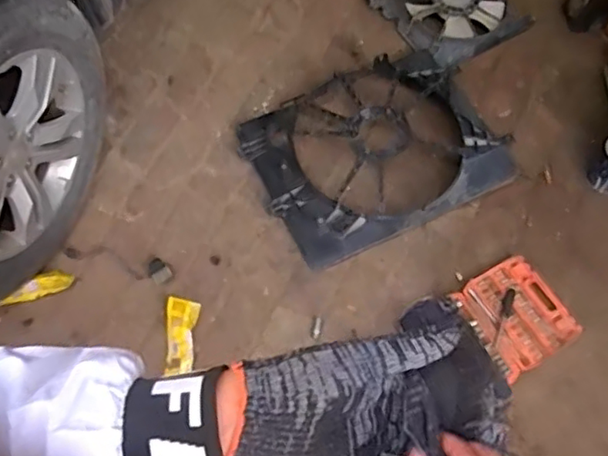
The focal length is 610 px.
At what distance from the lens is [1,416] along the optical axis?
0.36 metres

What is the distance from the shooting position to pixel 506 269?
157.3 centimetres

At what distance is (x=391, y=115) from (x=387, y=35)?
38.7 centimetres

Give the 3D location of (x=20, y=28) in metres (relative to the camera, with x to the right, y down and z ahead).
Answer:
(-0.524, -0.370, 1.112)

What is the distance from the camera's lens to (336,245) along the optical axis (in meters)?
1.59

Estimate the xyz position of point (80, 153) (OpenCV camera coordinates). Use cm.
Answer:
(-55.6, -18.5, 150.6)

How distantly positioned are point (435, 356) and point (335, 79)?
58.49 inches

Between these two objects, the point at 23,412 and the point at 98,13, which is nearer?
the point at 23,412

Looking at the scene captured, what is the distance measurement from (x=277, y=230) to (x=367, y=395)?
121.4cm

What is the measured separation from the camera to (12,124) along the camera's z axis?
4.164 feet

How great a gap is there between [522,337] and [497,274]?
0.556ft

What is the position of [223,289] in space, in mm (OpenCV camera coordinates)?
(-212, 161, 1605)

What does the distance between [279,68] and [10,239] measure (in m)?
0.94

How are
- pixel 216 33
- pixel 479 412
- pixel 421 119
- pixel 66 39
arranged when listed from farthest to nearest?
pixel 216 33
pixel 421 119
pixel 66 39
pixel 479 412

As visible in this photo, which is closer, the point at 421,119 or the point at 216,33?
the point at 421,119

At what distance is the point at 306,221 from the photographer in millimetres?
1593

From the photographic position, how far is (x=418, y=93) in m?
1.71

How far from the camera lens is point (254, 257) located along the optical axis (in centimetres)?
160.4

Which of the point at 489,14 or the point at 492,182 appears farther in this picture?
the point at 489,14

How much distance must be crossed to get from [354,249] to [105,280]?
2.110ft

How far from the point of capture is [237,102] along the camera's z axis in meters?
1.78

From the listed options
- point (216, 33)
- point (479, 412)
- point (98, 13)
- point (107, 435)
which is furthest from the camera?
point (216, 33)

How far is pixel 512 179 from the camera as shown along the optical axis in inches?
66.07
